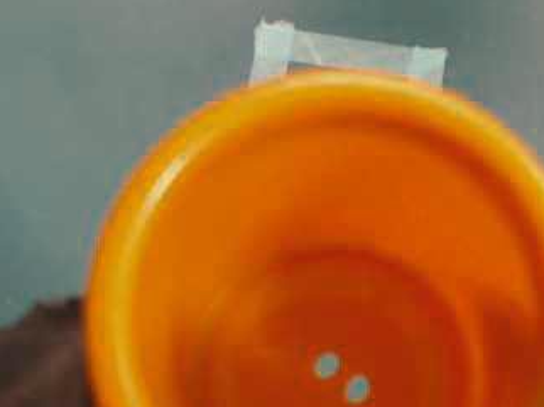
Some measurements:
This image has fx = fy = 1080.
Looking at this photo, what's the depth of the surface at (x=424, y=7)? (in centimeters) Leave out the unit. 38.6
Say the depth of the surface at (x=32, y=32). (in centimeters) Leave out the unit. 38.3
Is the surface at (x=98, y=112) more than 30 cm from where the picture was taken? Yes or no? Yes.
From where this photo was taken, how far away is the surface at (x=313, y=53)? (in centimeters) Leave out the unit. 38.1
